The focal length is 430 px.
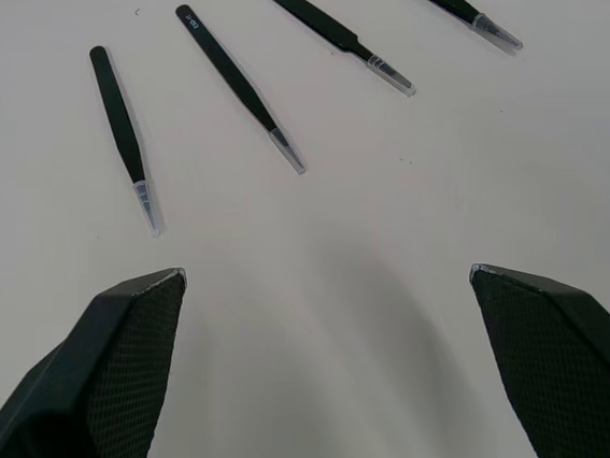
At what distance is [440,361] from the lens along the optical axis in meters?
0.131

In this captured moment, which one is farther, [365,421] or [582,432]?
[365,421]

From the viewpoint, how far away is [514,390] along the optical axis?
8.5 centimetres

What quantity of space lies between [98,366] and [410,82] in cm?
17.0

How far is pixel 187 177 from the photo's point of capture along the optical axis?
179 millimetres

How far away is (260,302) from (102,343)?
88mm

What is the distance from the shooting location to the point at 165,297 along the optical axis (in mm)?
88

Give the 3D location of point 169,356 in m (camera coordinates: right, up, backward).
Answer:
(-0.029, -0.028, -0.090)

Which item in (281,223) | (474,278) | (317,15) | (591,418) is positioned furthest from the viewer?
(317,15)

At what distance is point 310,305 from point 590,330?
0.091 meters

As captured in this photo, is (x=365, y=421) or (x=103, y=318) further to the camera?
(x=365, y=421)

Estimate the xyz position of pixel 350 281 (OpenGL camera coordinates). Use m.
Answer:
(0.016, -0.018, -0.148)

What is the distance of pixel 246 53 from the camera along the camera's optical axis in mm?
207

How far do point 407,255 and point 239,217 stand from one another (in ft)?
0.214

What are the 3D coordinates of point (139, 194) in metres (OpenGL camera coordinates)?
(-0.070, 0.015, -0.178)

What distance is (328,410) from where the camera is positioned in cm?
12.9

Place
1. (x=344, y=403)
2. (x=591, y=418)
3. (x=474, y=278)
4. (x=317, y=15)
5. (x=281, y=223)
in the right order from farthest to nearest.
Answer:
(x=317, y=15) > (x=281, y=223) > (x=344, y=403) > (x=474, y=278) > (x=591, y=418)

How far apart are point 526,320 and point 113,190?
0.537ft

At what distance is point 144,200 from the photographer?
176mm

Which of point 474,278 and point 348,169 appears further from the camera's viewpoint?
point 348,169

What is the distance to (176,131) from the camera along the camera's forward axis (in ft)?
0.628

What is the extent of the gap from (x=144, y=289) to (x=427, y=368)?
0.302 ft

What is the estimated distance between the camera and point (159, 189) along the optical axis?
178mm
